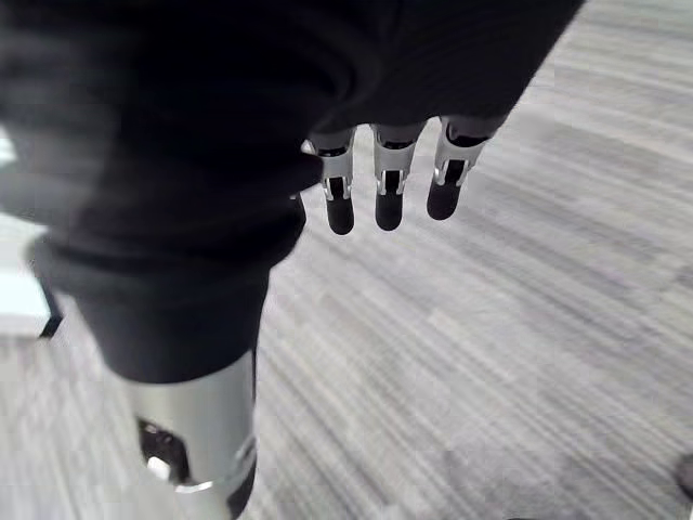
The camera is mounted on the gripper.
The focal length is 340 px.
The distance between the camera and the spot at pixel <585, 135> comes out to 57.2 centimeters.
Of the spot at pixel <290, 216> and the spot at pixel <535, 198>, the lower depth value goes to the spot at pixel <290, 216>.
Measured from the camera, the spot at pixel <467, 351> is 57.1 centimeters away.
